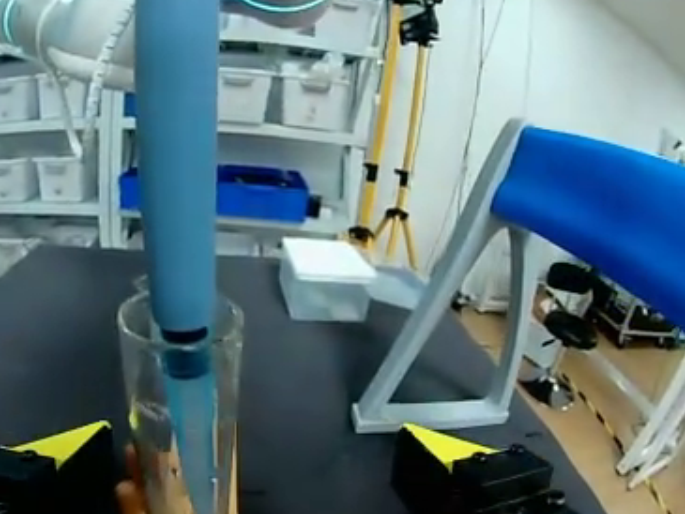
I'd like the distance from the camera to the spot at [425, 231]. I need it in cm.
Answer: The camera is 256.6 centimeters from the spot at [425, 231].
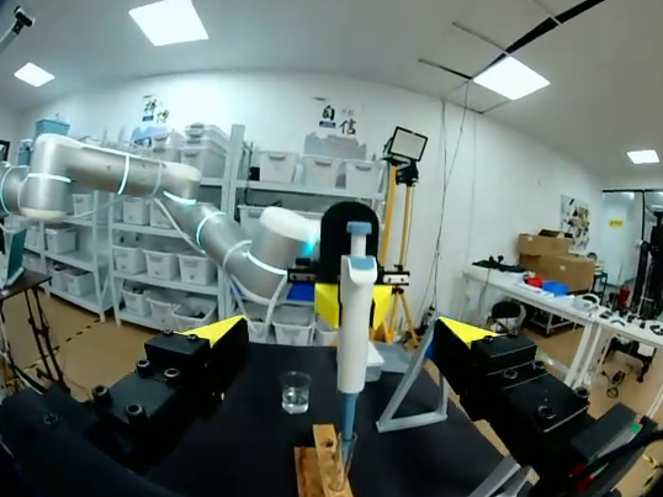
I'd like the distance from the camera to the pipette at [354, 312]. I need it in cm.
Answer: The camera is 17.9 centimeters from the pipette at [354, 312].
